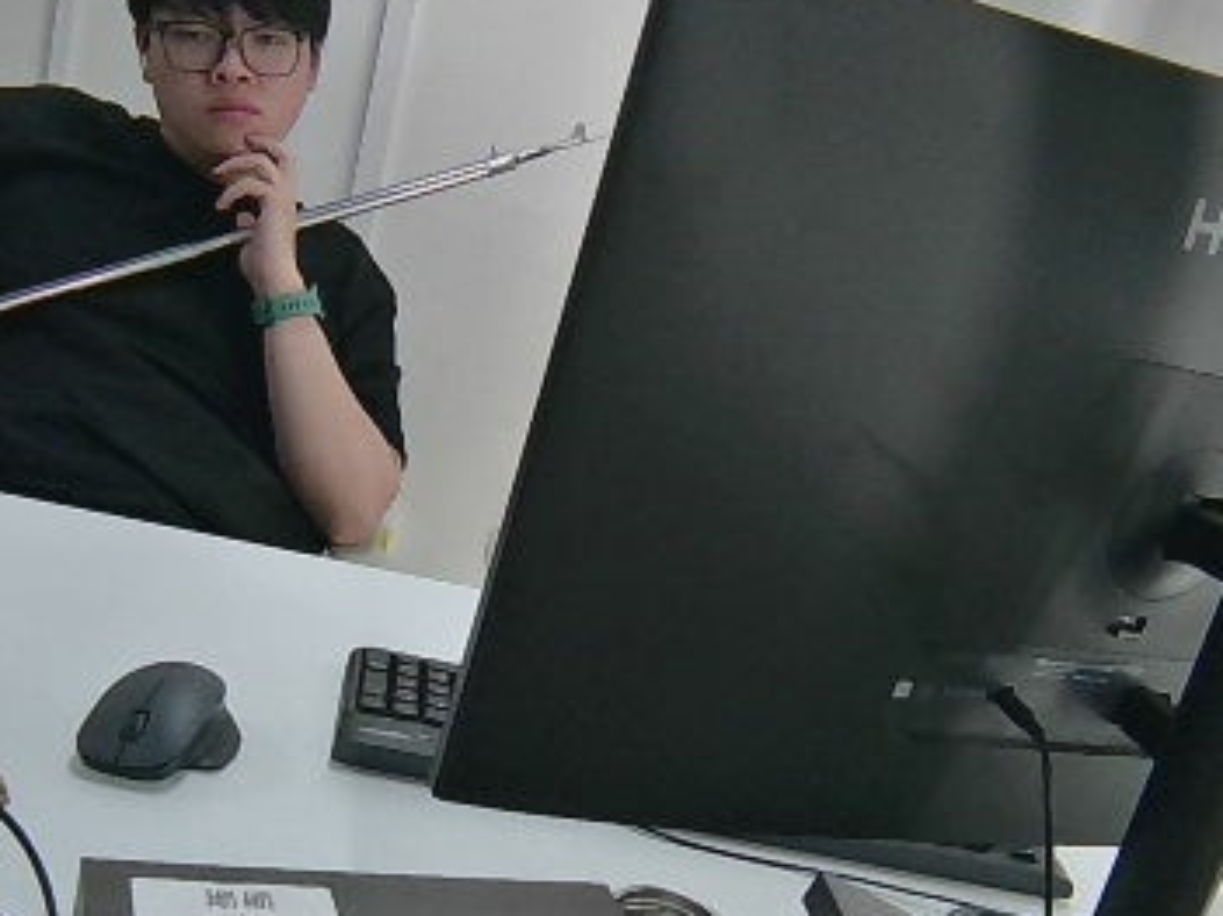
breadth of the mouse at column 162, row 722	8 cm
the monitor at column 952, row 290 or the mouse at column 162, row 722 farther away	the mouse
